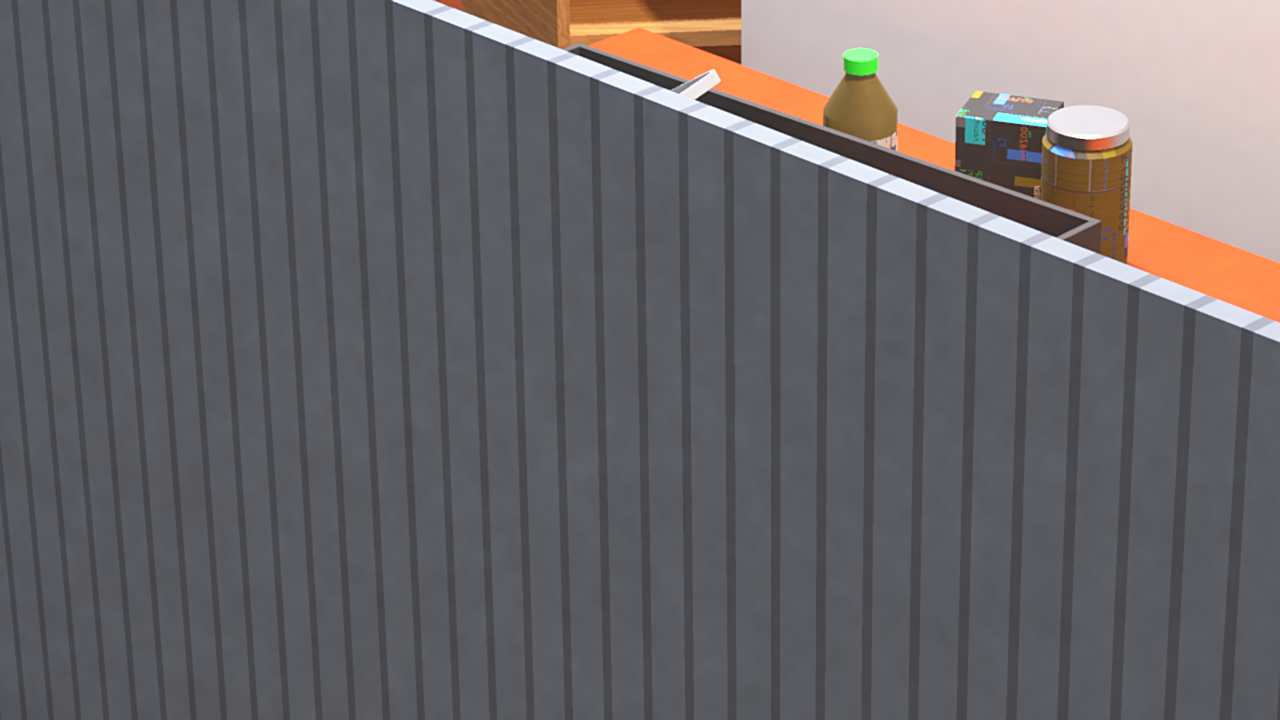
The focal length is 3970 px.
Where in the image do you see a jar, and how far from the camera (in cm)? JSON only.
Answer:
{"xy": [1091, 170], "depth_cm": 337.4}

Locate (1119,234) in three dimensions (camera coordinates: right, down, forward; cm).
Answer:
(41.2, -10.8, 341.2)

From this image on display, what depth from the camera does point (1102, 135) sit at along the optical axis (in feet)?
11.043

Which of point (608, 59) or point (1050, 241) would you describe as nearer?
point (1050, 241)

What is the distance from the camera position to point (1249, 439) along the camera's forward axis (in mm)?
2320

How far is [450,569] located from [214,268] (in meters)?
0.313

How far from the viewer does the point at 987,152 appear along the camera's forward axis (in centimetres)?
346.1

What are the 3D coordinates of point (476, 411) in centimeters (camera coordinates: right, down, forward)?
(-11.8, 3.7, 287.6)

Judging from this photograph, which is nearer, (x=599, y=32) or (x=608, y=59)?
(x=608, y=59)

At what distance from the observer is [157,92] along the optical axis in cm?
305.1

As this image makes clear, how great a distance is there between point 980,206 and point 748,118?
0.263 meters

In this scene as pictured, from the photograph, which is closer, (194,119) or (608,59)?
(194,119)

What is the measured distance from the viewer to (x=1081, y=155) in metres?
3.371

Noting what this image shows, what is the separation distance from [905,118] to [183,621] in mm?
1057

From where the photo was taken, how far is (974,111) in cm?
346.4

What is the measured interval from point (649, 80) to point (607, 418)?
0.853 meters

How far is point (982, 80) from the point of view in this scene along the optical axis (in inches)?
152.70

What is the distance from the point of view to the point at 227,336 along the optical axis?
3.087 metres
